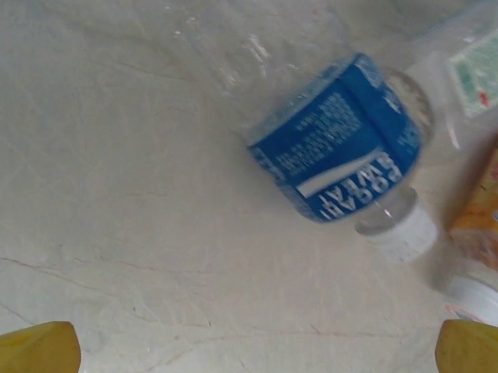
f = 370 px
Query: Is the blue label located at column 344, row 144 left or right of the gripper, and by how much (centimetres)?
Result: Right 3.2 cm
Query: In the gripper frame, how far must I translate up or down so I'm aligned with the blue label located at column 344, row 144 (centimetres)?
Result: Up 3.2 cm
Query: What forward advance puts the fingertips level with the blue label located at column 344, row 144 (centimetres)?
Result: 6.2 cm
